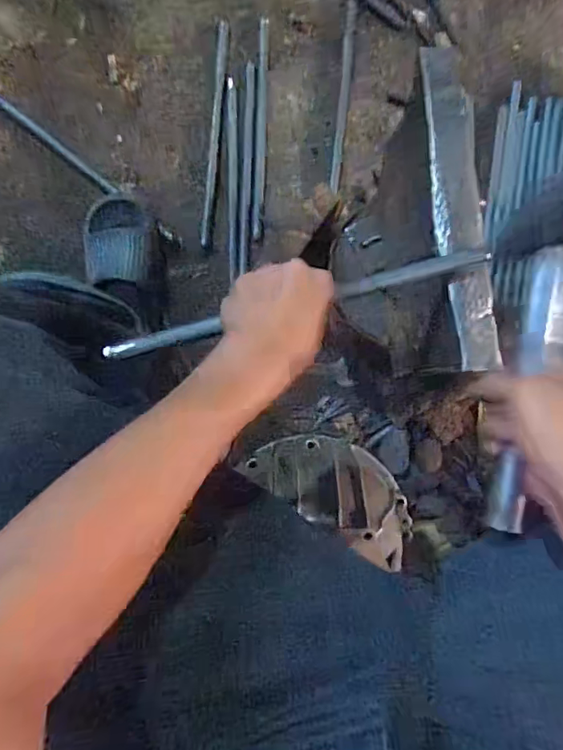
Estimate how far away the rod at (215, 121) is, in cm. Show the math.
Edge pixels: (225, 21), (205, 251)
Real size ≈ 35.2 cm
Size in pixels = √((225 - 205)² + (251 - 21)²) = 231 px
Focal length ≈ 500 px
Distance from the camera = focal length × real size / size in pixels = 500 × 35.2 / 231 = 76.2 cm
